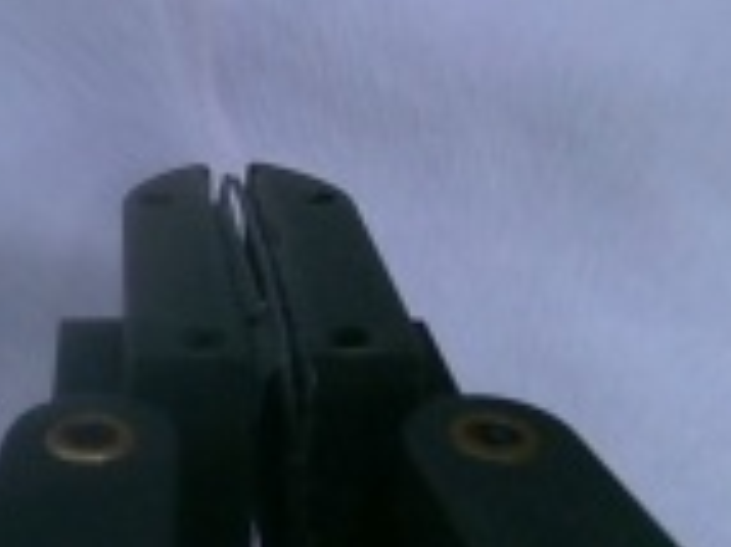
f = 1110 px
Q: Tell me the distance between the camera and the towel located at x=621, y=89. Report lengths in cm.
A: 19.5
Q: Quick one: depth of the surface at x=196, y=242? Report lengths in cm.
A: 9.3
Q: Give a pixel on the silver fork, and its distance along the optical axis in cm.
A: not found
